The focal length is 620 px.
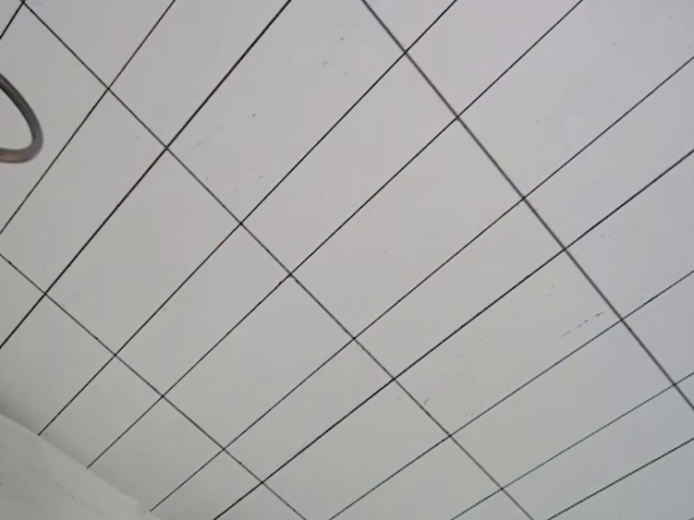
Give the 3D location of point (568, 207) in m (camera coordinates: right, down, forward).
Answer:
(0.151, -0.031, 0.518)

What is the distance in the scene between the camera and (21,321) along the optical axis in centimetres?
48.0

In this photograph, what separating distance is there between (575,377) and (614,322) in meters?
0.05

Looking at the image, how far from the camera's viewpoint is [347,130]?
0.47 metres

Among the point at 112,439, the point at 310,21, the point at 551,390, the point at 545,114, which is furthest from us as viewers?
the point at 551,390

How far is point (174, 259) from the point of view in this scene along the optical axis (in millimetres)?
483

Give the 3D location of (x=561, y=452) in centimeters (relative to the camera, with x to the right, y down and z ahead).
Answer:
(18.0, 16.2, 60.0)

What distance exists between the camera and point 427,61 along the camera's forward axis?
465 mm

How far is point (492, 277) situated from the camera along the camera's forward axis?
531mm

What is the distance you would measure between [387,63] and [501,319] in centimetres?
21.0

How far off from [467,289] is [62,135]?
32.9 centimetres

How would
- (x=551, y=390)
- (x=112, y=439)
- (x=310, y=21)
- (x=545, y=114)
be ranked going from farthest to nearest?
1. (x=551, y=390)
2. (x=112, y=439)
3. (x=545, y=114)
4. (x=310, y=21)

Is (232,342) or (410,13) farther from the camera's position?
(232,342)

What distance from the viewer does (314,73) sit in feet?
1.50

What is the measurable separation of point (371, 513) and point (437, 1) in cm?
40.9

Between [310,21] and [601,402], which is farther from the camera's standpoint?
[601,402]

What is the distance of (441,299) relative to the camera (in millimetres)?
530

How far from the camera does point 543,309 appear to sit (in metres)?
0.55

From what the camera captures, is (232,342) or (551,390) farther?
(551,390)

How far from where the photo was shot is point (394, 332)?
53.6 cm

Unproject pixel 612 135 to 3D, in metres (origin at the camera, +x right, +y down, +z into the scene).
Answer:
(0.171, -0.075, 0.504)

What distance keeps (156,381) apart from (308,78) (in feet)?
0.86

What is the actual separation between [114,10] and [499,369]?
1.303 feet
